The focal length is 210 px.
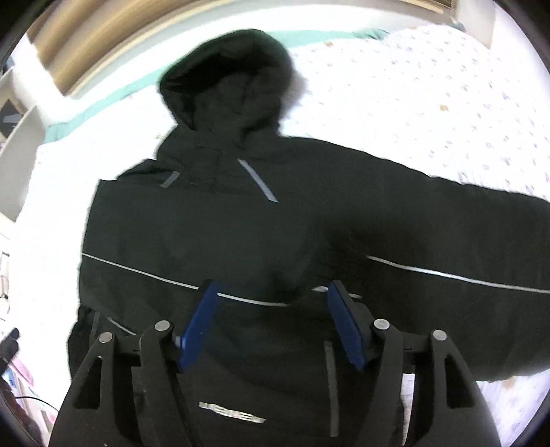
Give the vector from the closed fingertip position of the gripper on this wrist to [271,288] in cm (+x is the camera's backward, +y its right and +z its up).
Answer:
(-8.4, -0.3, -2.0)

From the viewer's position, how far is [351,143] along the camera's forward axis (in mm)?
299

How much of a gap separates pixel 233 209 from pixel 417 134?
30.4cm

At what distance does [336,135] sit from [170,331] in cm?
34.4

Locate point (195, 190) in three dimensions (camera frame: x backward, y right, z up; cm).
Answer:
(-28.3, -11.0, 6.0)

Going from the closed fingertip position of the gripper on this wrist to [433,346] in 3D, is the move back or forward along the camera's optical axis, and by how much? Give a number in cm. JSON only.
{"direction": "back", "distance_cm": 7.2}

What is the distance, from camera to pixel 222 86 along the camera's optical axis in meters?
0.36

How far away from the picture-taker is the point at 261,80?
320mm

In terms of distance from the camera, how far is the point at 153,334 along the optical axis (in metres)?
0.07

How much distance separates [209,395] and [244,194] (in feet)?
0.80

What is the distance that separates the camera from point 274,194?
0.830 feet

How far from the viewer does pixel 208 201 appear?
27.3 cm

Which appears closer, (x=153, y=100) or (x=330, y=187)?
(x=330, y=187)

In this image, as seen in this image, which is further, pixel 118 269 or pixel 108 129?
pixel 108 129

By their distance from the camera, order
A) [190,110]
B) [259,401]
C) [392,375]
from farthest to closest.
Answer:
[190,110] > [259,401] > [392,375]

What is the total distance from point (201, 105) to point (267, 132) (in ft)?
0.64

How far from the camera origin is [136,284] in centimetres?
23.0

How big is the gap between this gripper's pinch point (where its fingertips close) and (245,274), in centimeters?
9.9

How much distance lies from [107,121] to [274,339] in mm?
666

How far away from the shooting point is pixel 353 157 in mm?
240

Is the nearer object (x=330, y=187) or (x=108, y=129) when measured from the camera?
(x=330, y=187)

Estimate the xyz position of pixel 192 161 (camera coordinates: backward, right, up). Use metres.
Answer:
(-0.304, -0.126, 0.113)

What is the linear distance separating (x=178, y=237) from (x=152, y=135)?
0.29 meters

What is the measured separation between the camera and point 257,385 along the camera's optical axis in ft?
0.56

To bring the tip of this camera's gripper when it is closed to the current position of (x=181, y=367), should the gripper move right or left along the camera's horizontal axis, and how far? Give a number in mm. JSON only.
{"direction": "left", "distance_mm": 35}

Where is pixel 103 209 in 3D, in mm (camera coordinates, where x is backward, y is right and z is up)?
(-280, -294, 41)

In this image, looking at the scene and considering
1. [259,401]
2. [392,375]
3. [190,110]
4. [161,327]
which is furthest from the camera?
[190,110]
